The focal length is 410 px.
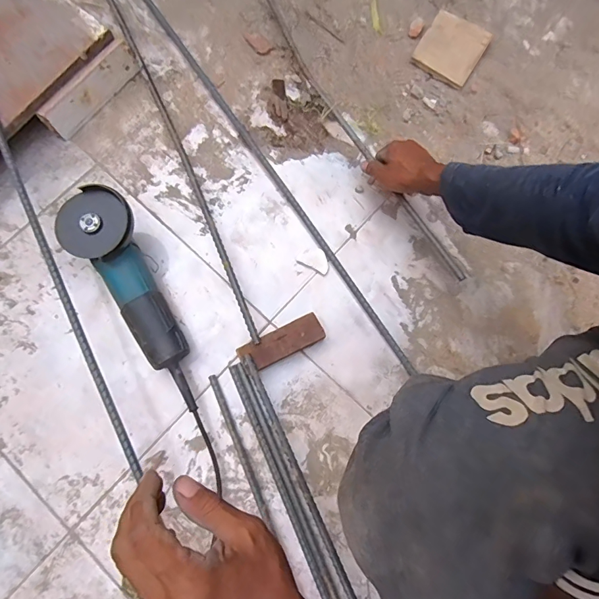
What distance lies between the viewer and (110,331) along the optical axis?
638 mm

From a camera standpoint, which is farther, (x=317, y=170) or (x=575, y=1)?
(x=575, y=1)

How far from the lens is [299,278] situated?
0.662m

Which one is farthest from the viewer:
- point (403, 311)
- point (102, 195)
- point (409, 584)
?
point (403, 311)

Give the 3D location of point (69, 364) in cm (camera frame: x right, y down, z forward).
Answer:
(-34.9, 9.8, 62.8)

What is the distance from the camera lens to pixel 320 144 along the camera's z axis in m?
0.713

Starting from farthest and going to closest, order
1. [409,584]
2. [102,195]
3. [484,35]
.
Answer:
[484,35]
[102,195]
[409,584]

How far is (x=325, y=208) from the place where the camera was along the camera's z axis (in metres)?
0.686

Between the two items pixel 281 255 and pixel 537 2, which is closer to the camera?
pixel 281 255

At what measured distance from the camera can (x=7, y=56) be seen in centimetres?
65.5

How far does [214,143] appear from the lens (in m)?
0.713

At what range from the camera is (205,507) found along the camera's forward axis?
272mm

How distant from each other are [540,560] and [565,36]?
90.6cm

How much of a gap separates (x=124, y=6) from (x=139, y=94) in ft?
0.650

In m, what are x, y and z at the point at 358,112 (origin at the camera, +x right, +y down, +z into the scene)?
(0.103, -0.327, 0.723)

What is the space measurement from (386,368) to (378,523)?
396 mm

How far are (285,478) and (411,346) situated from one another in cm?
26.9

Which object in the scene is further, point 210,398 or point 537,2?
point 537,2

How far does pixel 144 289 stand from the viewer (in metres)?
0.594

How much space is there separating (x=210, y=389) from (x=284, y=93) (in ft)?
1.724

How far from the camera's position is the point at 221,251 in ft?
2.065

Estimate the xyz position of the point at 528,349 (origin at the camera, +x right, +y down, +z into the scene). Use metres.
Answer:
(0.355, 0.077, 0.641)

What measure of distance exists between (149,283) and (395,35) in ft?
2.071
